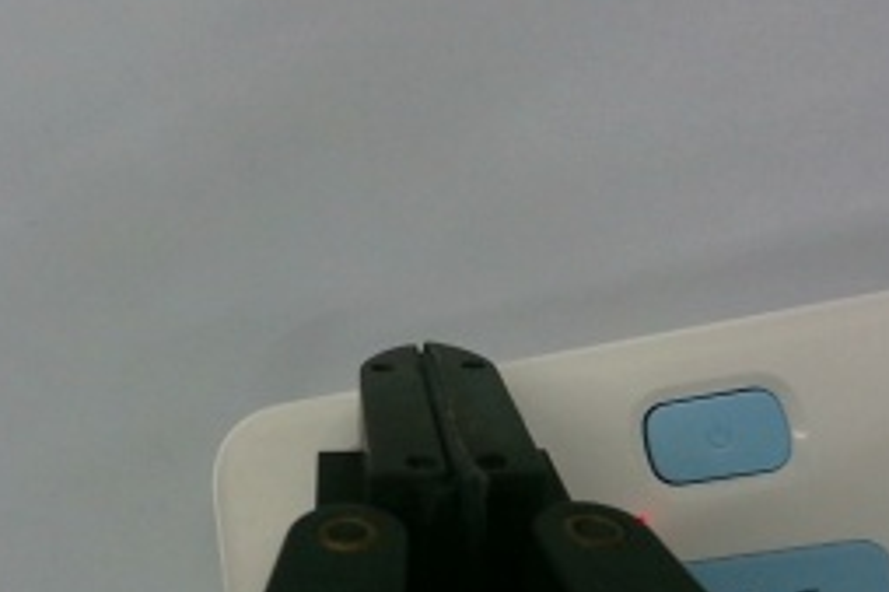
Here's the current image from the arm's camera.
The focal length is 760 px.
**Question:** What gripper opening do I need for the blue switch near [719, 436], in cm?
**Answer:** Best guess: 1.1 cm.

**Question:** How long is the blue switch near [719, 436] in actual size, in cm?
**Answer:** It's about 1.7 cm long.

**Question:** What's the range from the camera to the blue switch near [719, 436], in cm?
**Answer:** I'd estimate 10.2 cm.

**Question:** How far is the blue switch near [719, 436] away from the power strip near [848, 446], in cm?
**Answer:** Estimated: 1.6 cm.

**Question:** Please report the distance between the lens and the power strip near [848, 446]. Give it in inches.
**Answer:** Depth: 3.9 in.

